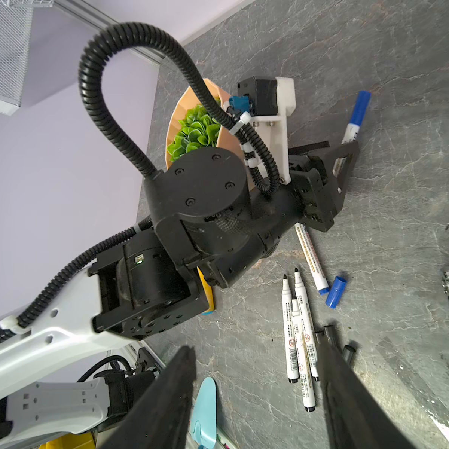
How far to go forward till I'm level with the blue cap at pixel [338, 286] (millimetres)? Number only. 165
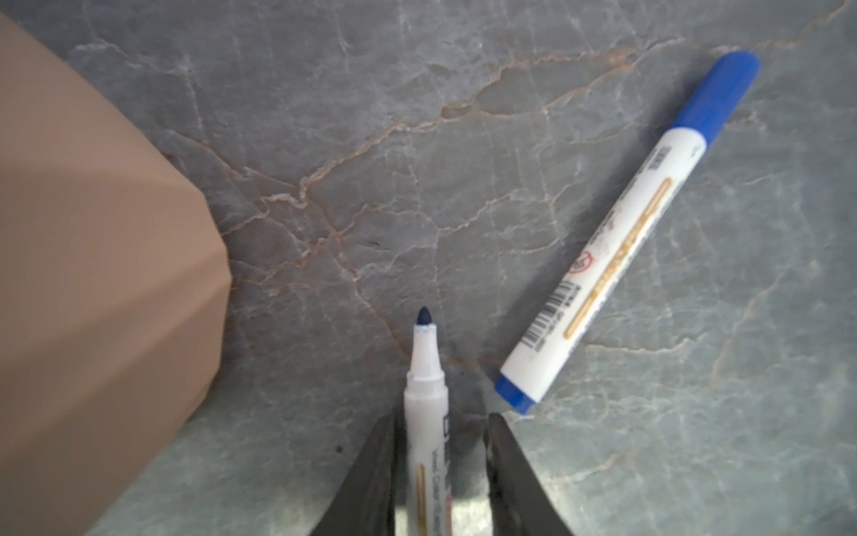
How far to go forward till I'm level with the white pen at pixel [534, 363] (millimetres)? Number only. 7
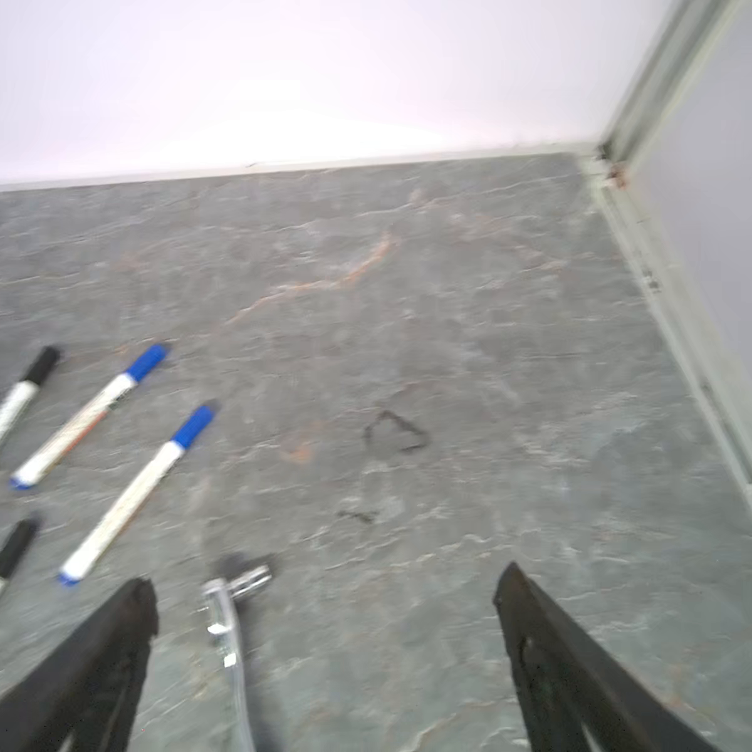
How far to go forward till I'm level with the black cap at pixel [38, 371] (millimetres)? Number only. 246
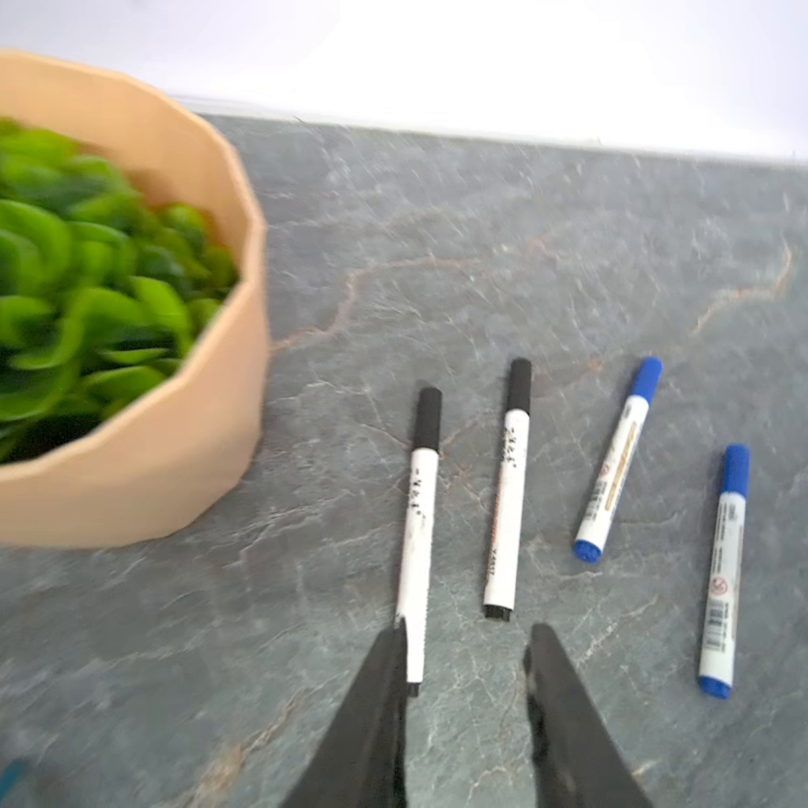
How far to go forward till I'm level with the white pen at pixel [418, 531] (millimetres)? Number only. 106
